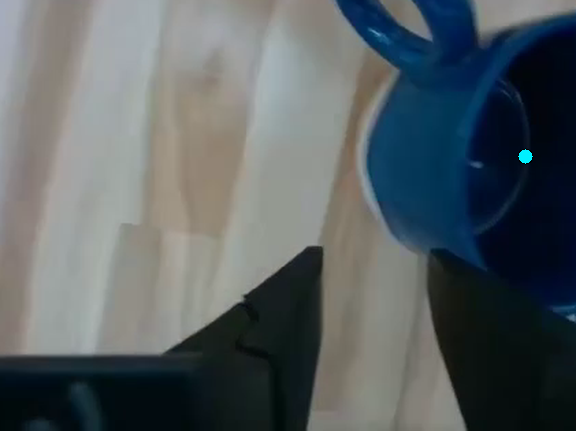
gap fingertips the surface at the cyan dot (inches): 5.9
